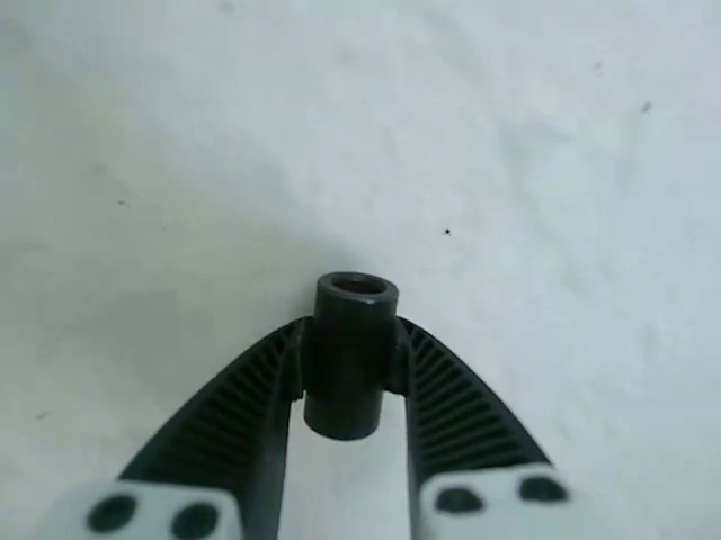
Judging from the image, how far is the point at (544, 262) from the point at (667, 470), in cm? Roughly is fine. 7 centimeters
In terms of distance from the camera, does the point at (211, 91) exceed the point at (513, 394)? No
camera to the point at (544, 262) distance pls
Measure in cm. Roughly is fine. 12 centimeters
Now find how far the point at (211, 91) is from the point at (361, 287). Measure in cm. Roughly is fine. 5 centimeters
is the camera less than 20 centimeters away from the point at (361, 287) Yes
